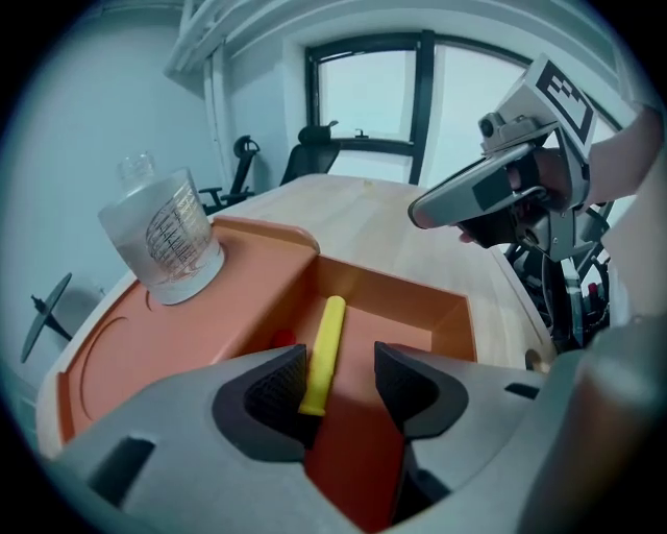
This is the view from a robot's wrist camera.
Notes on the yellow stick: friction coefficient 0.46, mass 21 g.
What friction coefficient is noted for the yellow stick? The yellow stick's noted friction coefficient is 0.46.
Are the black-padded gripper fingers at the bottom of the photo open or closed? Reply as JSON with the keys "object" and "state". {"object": "gripper fingers", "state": "open"}
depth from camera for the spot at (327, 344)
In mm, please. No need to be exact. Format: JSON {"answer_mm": 123}
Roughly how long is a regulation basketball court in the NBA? An NBA court is 94 feet long, or about 28.7 metres.
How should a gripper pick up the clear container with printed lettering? Gently, around its body, keeping it upright.
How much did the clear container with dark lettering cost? The photo doesn't show what it cost, so I can't tell.
